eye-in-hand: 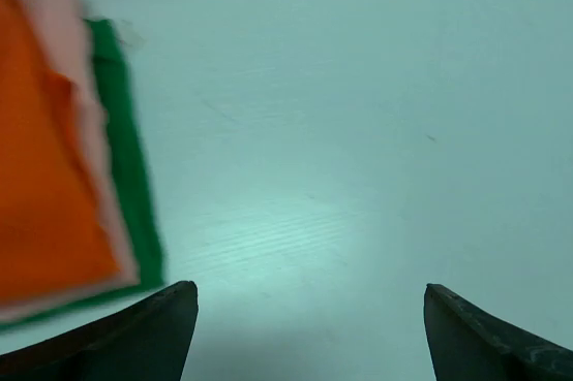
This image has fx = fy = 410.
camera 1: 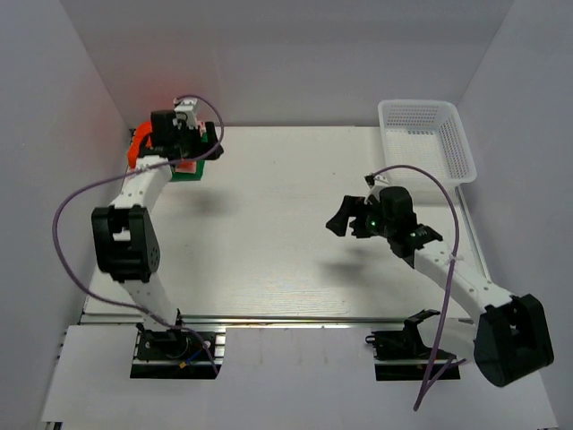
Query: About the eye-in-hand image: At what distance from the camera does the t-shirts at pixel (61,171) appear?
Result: 239 mm
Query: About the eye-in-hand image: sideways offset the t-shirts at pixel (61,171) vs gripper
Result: 151 mm left
